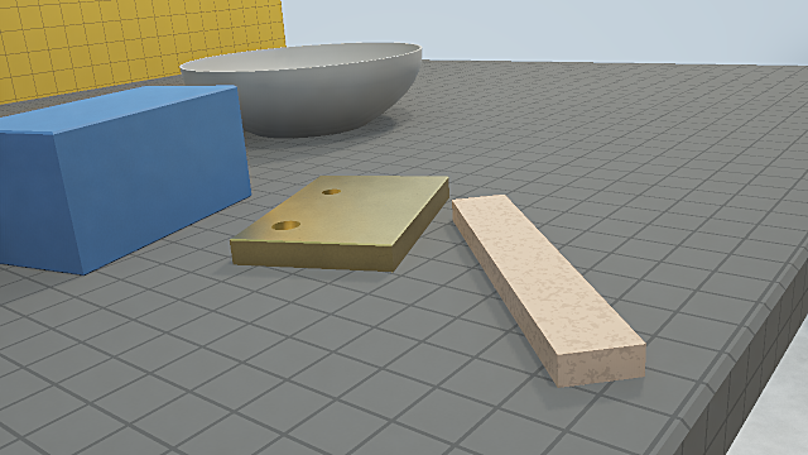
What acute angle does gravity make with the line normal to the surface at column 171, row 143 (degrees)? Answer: Approx. 90 degrees.
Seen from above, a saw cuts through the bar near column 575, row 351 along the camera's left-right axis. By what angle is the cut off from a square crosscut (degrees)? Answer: Approx. 6 degrees.
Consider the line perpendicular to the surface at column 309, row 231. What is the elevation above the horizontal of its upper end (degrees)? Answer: Approx. 90 degrees.
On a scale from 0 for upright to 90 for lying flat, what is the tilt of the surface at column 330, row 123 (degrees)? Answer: Approx. 55 degrees.
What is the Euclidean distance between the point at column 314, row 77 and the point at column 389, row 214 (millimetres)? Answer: Approx. 179 mm.
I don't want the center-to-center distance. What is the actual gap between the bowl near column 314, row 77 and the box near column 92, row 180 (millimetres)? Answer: Approx. 82 mm.
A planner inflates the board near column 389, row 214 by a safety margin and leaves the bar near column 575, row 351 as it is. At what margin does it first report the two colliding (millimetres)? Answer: Approx. 9 mm.
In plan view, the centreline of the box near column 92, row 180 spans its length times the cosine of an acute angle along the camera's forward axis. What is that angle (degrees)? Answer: Approx. 26 degrees.
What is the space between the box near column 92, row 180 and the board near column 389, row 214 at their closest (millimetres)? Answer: Approx. 35 mm.
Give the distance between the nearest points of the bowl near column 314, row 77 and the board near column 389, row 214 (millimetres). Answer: Approx. 108 mm.
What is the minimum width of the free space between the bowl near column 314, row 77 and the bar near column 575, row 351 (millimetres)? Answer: Approx. 170 mm.
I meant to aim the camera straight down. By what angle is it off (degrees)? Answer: Approx. 71 degrees.
